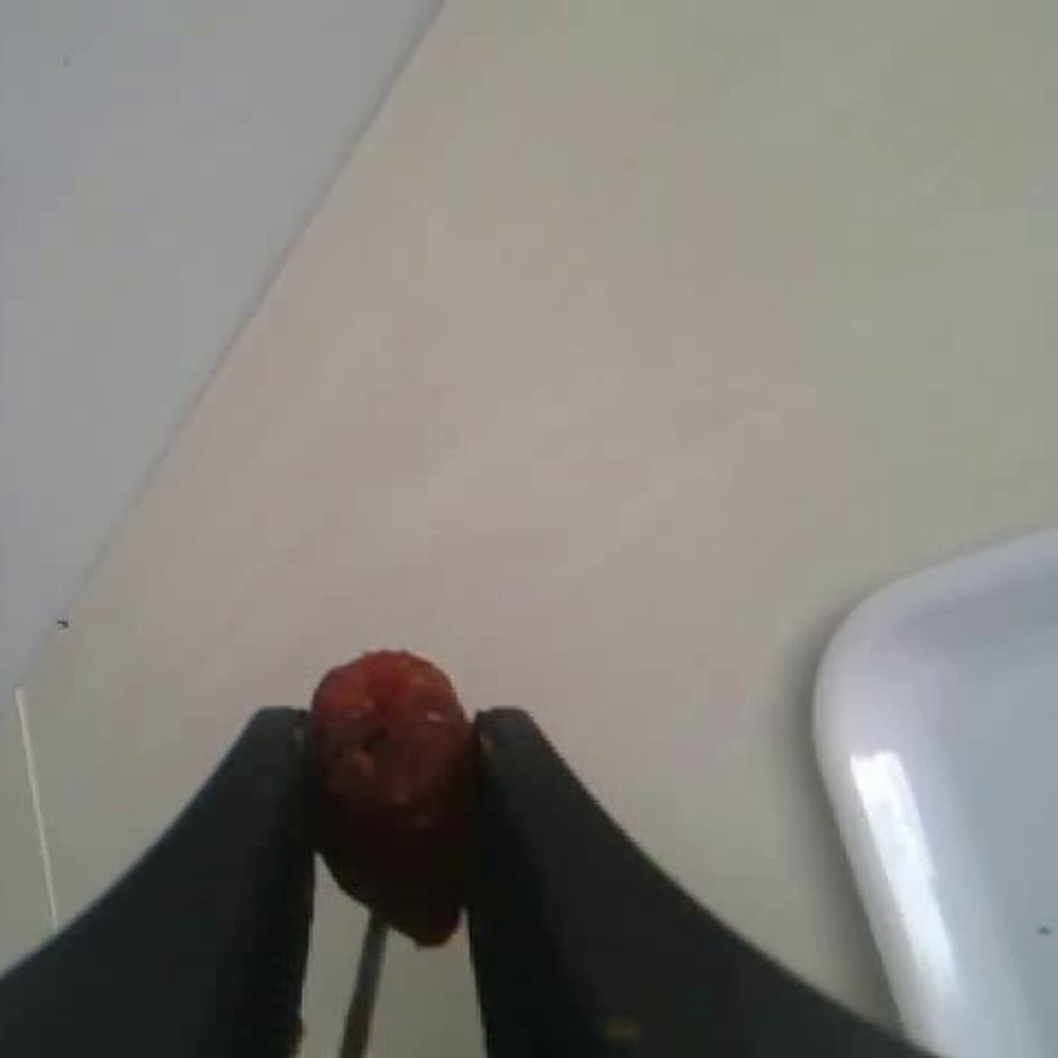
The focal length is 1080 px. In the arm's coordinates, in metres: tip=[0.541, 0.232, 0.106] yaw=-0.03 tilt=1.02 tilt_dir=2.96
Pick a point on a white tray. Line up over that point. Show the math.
White tray: pixel (957, 682)
Spot straight below the gripper: (993, 600)
Offset right in the picture ≈ -0.005 m
Offset up in the picture ≈ -0.018 m
Picture right, in the arm's axes = (cos(yaw), sin(yaw)) = (cos(-0.03), sin(-0.03)) = (1.000, -0.030)
Picture up, in the arm's axes = (-sin(yaw), cos(yaw)) = (0.030, 1.000)
Move = offset right × picture right + offset up × picture up = -0.005 × (1.000, -0.030) + (-0.018) × (0.030, 1.000) = (-0.006, -0.018) m
Goal = tip + move = (0.541, 0.232) + (-0.006, -0.018) = (0.535, 0.214) m
Length of the move = √((-0.006)² + (-0.018)²) = 0.019 m
Lined up before the move (within 0.02 m)? 0.019 < 0.02, so yes
